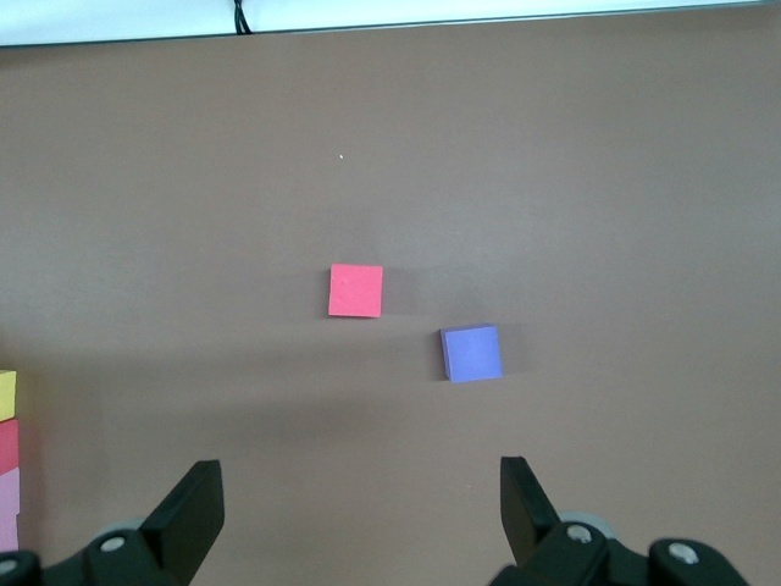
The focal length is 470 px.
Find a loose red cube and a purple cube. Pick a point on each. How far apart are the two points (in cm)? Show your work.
Loose red cube: pixel (355, 292), depth ≈ 54.4 cm
Purple cube: pixel (470, 354), depth ≈ 54.5 cm
Gap across the image ≈ 15.0 cm
Depth gap = 54.5 − 54.4 = 0.1 cm
Distance = √(gap across the image² + depth gap²) = √(15.0² + 0.1²) = 15.0 cm
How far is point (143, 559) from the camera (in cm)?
9.7
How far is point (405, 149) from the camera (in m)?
0.602
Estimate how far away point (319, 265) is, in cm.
60.2
